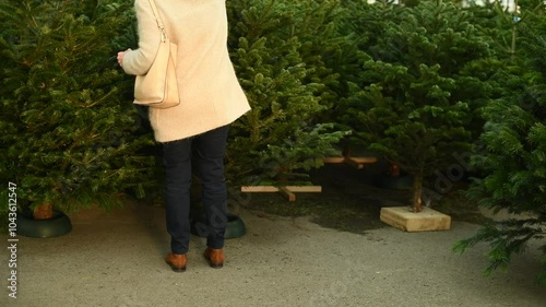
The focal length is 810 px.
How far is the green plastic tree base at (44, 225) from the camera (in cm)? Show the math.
Endpoints: (16, 227), (71, 222)
Real span ≈ 39.8 cm
Apparent span = √((71 - 16)² + (227 - 222)²) = 55 px
Depth = focal length · real span / apparent span = 810 · 39.8 / 55 = 586.1 cm
